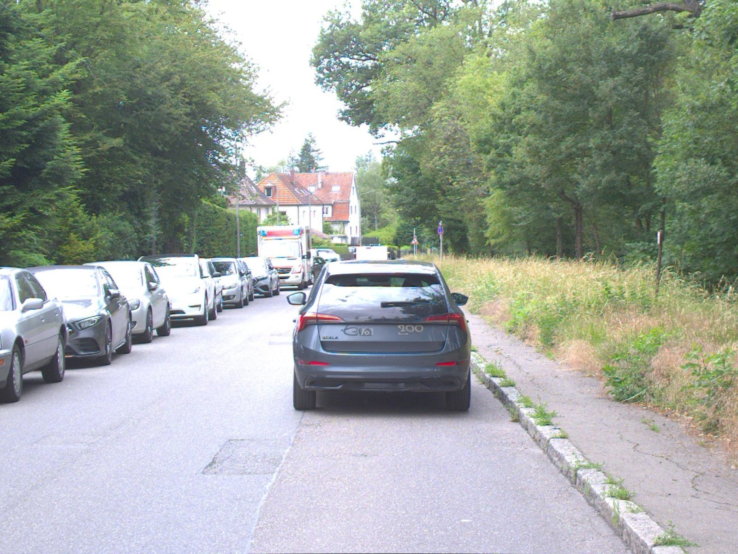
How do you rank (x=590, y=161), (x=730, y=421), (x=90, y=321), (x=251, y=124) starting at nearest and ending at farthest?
(x=730, y=421) → (x=90, y=321) → (x=590, y=161) → (x=251, y=124)

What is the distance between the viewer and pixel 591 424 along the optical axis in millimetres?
13400

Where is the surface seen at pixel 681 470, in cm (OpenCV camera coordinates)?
(213, 130, 1075)

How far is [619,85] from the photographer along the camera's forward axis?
134 ft

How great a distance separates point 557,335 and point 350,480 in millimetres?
12870

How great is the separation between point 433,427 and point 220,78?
3581 centimetres

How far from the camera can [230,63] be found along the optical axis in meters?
46.6

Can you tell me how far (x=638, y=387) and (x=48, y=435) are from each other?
5.57m

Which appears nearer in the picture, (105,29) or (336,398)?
(336,398)

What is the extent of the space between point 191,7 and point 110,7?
10.3 meters

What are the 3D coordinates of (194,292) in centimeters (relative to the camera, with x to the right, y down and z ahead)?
(-384, 33, 3472)

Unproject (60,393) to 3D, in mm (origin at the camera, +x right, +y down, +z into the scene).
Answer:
(-3472, 1301, 17821)

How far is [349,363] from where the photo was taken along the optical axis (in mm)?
14141

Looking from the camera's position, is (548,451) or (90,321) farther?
(90,321)

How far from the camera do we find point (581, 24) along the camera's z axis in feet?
143

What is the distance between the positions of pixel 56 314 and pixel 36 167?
14.9 metres

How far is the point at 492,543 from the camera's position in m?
8.42

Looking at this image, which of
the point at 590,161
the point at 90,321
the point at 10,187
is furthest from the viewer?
the point at 590,161

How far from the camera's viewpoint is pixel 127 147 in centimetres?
4367

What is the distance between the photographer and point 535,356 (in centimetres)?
2269

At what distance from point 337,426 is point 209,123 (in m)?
33.4

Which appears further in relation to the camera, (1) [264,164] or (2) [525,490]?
(1) [264,164]

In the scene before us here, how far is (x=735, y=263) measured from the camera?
36.9m
